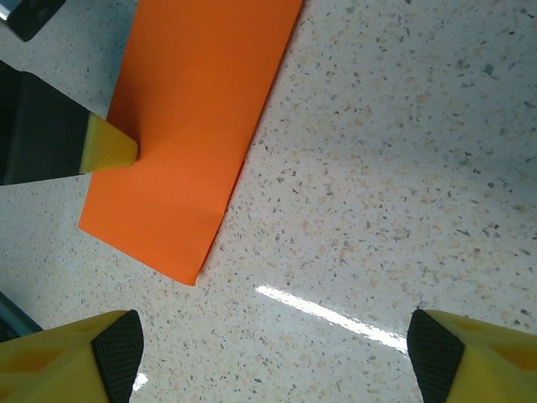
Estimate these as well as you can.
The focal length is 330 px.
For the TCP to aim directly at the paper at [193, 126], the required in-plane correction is 5.0 cm left and 2.5 cm up.
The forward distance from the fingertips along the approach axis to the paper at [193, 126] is 13.9 cm.
